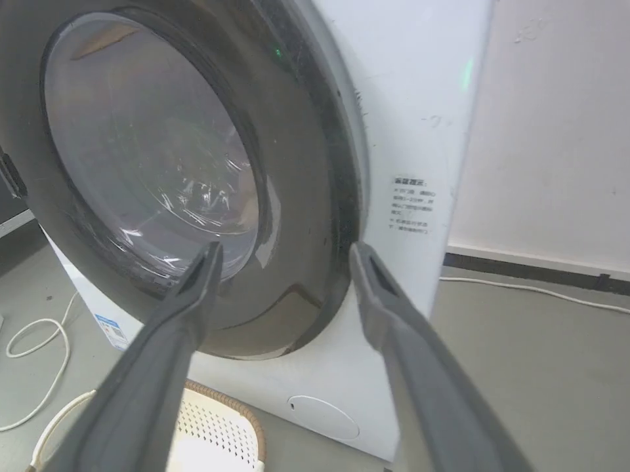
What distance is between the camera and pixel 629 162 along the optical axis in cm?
64.8

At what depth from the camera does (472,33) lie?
0.186 m

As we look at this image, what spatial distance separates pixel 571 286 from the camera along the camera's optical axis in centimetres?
80.8

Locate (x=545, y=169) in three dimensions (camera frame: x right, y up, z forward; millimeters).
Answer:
(470, 137, 701)

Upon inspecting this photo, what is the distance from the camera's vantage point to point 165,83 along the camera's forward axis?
1.009 feet

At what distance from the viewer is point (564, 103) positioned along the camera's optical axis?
62.8 centimetres

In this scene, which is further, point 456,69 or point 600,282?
point 600,282

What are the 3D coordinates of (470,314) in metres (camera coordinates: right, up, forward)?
(0.352, -0.179, 0.770)

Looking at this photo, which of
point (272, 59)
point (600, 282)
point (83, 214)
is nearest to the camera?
point (272, 59)

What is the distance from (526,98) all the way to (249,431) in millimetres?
760

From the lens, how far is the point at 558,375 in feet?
2.095

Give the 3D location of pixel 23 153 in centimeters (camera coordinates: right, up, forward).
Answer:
(-37.5, 10.8, 36.5)

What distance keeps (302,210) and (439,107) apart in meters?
0.111

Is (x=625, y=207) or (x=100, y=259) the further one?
(x=625, y=207)

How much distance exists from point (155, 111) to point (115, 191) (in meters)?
0.151

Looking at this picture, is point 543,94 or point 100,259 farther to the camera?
point 543,94

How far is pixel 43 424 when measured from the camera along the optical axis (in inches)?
21.93

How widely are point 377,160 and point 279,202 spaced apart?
0.080m

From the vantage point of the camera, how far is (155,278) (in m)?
0.413

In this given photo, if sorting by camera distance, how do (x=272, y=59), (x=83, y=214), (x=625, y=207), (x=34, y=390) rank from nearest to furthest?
1. (x=272, y=59)
2. (x=83, y=214)
3. (x=34, y=390)
4. (x=625, y=207)

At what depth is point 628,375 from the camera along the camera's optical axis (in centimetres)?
62.9

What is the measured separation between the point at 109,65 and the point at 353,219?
303 mm

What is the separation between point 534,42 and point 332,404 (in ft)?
2.287
